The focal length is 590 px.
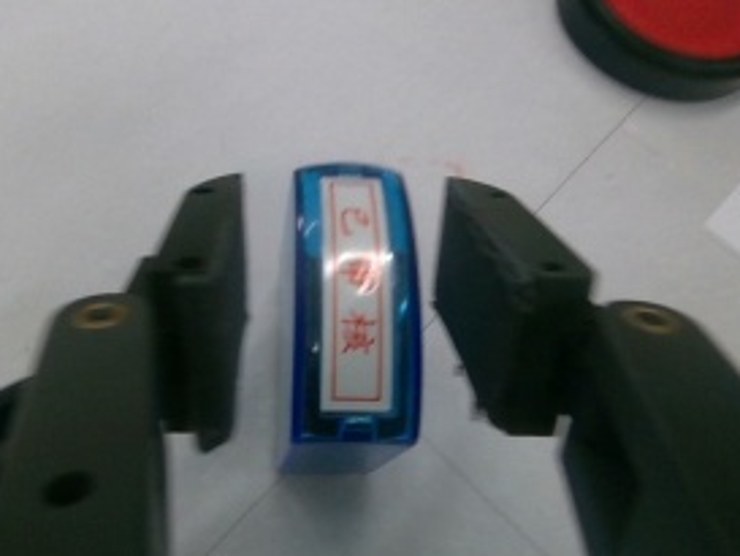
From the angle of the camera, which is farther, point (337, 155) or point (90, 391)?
point (337, 155)

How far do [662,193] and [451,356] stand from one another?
0.268 ft

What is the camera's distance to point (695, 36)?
186 millimetres

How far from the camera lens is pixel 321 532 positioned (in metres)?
0.13

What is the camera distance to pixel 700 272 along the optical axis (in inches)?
6.63

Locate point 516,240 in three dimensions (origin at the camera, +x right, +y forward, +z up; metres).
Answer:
(0.021, 0.089, 0.006)

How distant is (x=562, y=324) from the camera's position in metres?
0.08

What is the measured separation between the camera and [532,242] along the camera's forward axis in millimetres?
88

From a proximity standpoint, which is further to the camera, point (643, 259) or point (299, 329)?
point (643, 259)

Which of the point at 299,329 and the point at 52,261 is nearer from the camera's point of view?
the point at 299,329

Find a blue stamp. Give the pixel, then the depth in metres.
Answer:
(353, 313), 0.088 metres

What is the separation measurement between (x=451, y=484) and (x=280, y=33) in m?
0.14

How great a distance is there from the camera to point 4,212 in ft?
0.47

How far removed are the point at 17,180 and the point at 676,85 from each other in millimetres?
189

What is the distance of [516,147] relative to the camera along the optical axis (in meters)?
0.17

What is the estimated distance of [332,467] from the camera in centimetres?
11.7

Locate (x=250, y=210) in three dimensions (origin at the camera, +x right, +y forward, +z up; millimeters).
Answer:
(-32, 154, 18)

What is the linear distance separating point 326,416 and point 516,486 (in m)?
0.07
